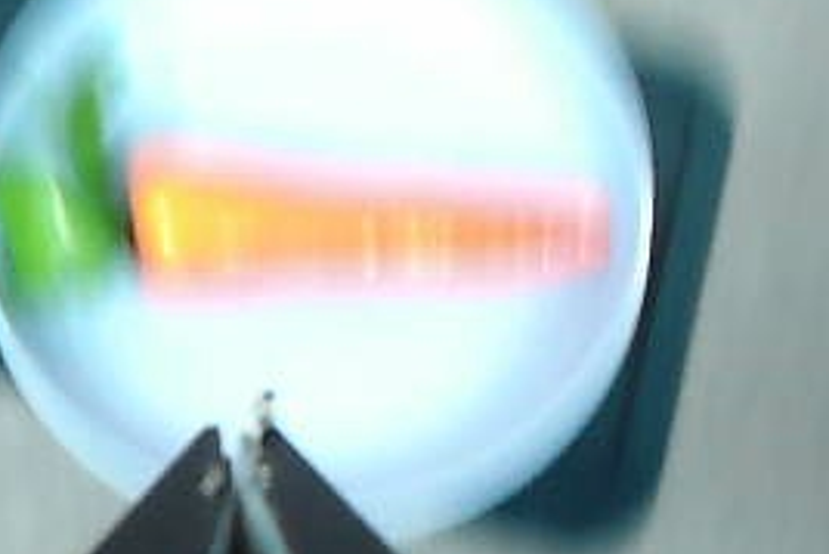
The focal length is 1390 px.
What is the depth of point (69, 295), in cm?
42.0
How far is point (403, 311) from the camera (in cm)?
41.6
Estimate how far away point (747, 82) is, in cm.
44.8
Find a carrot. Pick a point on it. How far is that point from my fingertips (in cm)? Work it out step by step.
Where the fingertips would meet: pixel (249, 528), depth ≈ 12.3 cm
Carrot: pixel (230, 215), depth ≈ 39.2 cm
Forward = object depth − fingertip depth = 39.2 − 12.3 = 26.9 cm
Right of the fingertips ≈ -0.3 cm
Down from the fingertips ≈ -2.4 cm
Total distance = √(forward² + right² + down²) = √(26.9² + (-0.3)² + (-2.4)²) = 27.0 cm
